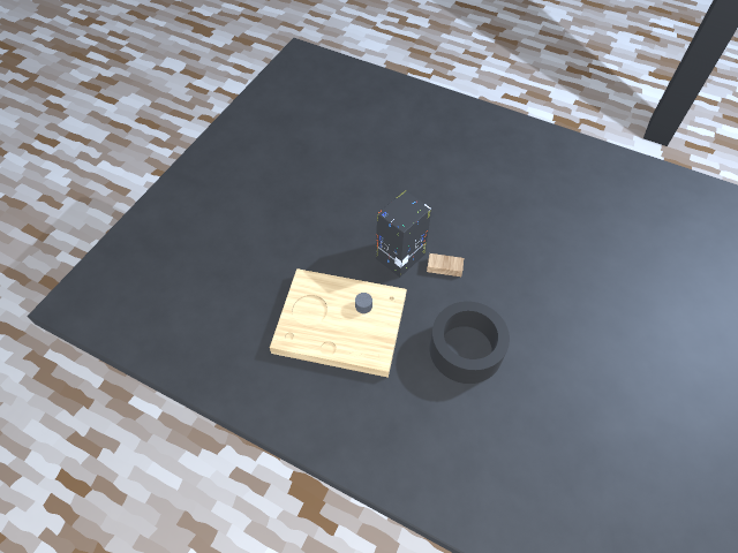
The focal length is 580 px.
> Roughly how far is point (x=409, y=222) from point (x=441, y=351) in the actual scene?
About 18.7 centimetres.
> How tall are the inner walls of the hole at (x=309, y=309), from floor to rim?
About 0.4 centimetres.
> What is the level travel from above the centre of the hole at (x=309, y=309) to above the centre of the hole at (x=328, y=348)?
About 7.0 centimetres.
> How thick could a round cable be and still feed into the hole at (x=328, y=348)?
About 2.3 centimetres.
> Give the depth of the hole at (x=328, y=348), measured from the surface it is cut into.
About 0.3 centimetres.
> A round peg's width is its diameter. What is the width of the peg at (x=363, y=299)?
About 2.5 centimetres.
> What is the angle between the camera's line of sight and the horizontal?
About 57°.
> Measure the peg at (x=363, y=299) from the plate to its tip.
About 1.9 centimetres.
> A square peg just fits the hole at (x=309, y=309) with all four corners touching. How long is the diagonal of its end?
About 5.2 centimetres.
